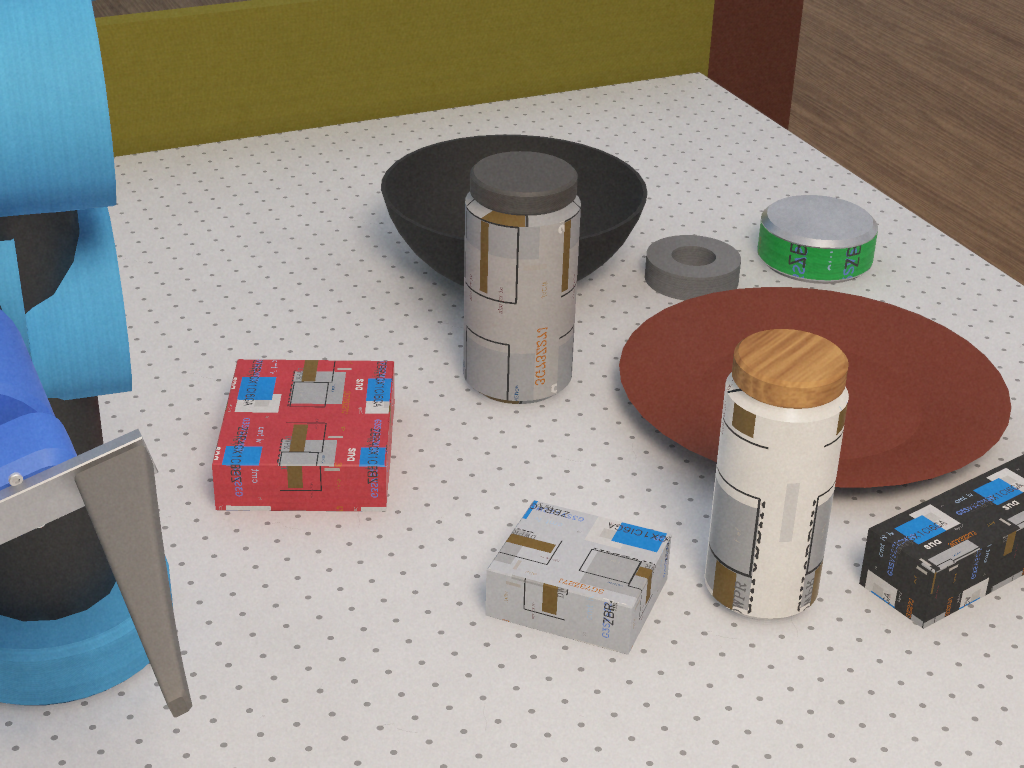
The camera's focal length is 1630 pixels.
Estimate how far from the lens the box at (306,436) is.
The depth is 93.3cm.
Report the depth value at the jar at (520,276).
Roughly 97.6cm from the viewpoint.
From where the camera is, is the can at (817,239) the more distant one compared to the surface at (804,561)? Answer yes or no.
yes
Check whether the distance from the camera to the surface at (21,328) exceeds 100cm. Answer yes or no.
no
